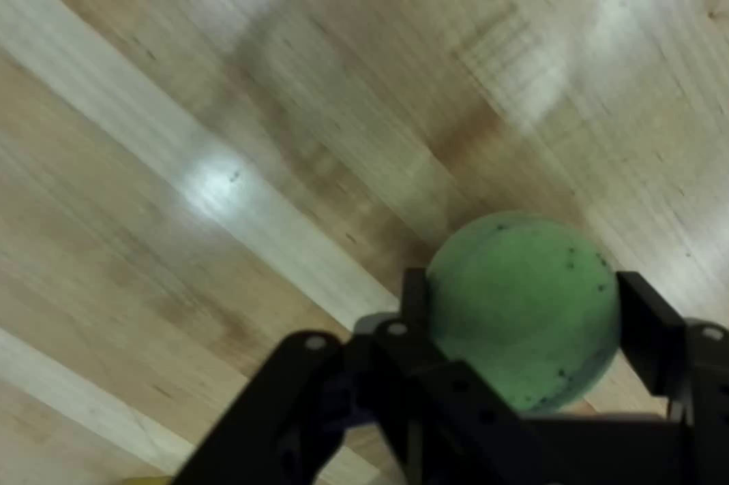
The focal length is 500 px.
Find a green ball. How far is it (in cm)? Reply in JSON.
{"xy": [521, 320], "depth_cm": 14.2}
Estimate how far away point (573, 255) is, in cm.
15.0
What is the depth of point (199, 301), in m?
0.210
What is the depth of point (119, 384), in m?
0.231
